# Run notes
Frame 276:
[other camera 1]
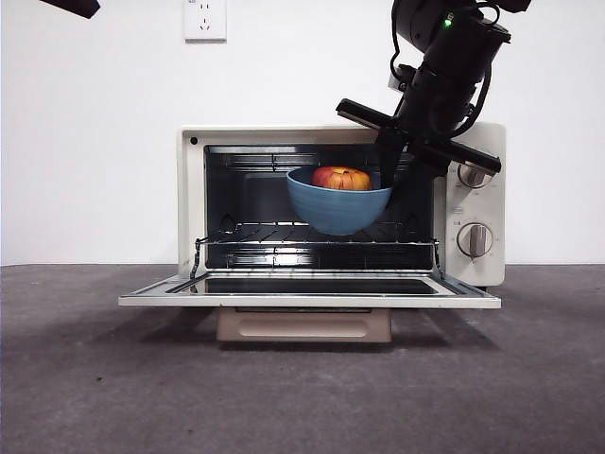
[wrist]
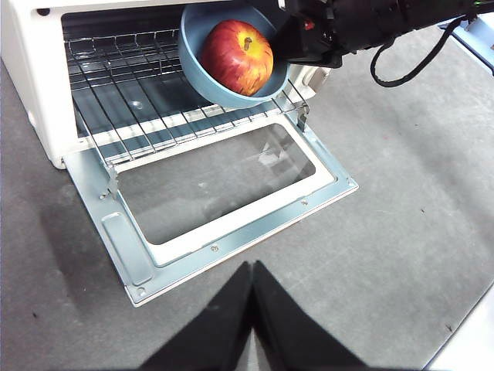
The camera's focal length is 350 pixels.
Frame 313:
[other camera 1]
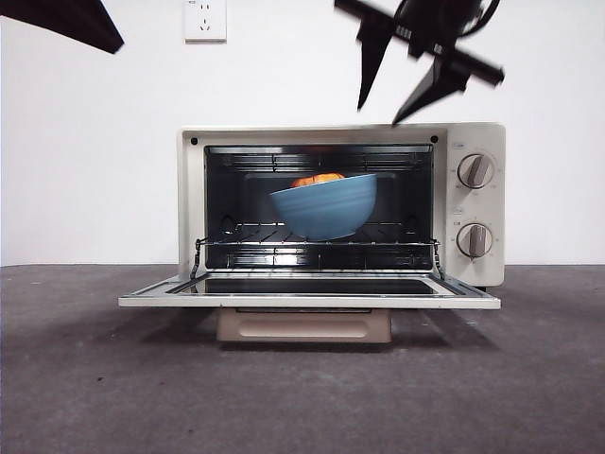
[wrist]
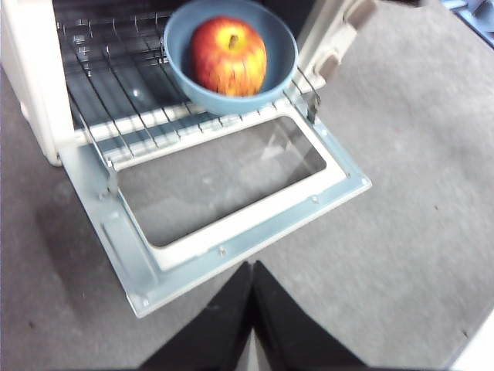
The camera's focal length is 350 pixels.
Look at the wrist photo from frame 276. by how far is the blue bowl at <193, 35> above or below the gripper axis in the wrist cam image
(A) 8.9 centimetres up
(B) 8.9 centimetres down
A
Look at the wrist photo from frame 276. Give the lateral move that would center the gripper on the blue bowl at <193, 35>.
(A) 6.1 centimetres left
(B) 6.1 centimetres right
A
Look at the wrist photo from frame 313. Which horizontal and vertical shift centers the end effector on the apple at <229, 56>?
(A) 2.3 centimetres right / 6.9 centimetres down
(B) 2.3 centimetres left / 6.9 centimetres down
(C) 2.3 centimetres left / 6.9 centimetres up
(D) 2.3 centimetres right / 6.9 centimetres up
C
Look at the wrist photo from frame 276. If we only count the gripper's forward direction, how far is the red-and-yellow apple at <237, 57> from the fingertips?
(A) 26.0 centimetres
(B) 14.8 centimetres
A
